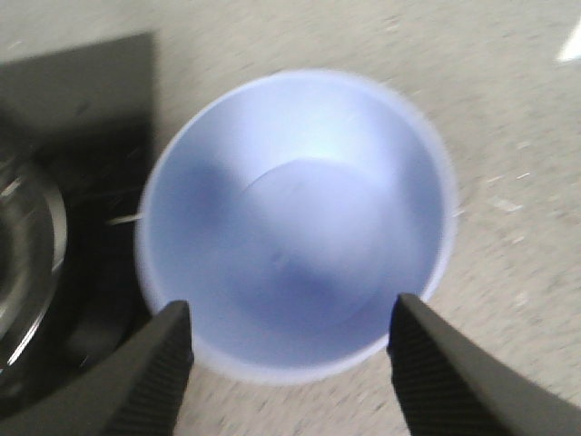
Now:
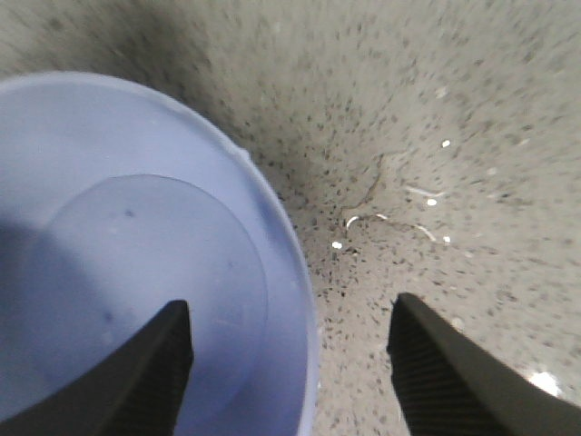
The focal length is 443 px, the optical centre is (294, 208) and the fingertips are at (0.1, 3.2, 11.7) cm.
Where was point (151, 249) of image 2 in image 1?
[311, 211]
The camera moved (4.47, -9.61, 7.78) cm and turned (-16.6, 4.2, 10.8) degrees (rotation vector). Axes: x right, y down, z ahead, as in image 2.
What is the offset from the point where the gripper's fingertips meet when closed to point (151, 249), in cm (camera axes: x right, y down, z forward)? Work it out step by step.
Same point in image 1: (311, 211)
Lens distortion: small
Corrected for the turn = (311, 211) rotated by (16.6, -4.2, -10.8) degrees = (266, 80)
Shift in y = 80 - 249 = -169 px
Pixels from centre = 80 - 208 = -128 px
Depth = (focal length × move down - pixels from centre × move ahead) / shift = (443 × (-9.61) - (-128) × 7.78) / (-169) = (-4257.23 - (-995.84)) / (-169) = -3261.39 / (-169) = 19.3 cm
Right of the camera = (x - centre x) × depth / focal length = (151 - 294) × 19.3 / 443 = -6.2 cm
Down from the camera = (y - centre y) × depth / focal length = (249 - 208) × 19.3 / 443 = 1.8 cm
From the fingertips = (right, down, depth) - fingertips = (-6.2, 1.8, 19.3) - (0.1, 3.2, 11.7) = (-6.3, -1.4, 7.6) cm
Between the fingers? no
